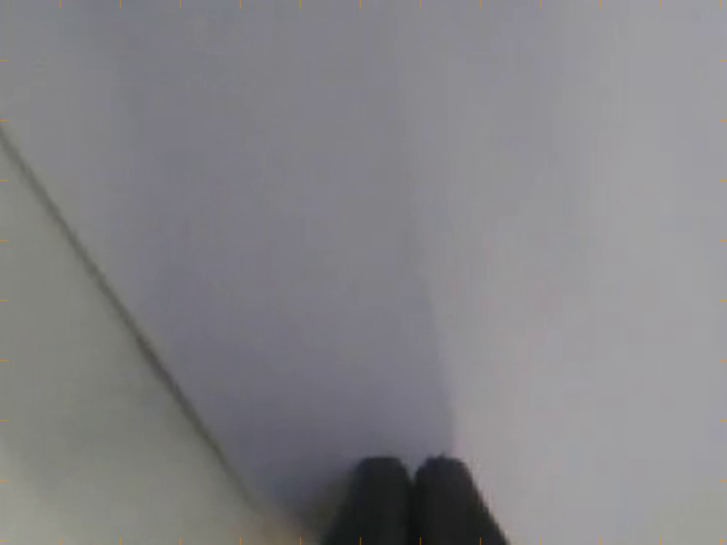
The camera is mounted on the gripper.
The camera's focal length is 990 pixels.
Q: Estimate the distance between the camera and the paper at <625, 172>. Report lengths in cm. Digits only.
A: 13
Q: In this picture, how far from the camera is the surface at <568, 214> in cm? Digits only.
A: 12
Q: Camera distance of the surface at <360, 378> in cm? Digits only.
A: 12
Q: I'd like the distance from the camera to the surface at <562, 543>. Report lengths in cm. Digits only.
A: 14
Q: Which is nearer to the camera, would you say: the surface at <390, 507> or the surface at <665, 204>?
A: surface at <390, 507>
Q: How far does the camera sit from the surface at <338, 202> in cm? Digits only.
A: 11
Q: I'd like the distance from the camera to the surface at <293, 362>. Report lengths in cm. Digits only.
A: 11
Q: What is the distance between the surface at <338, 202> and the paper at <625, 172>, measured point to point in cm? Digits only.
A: 4
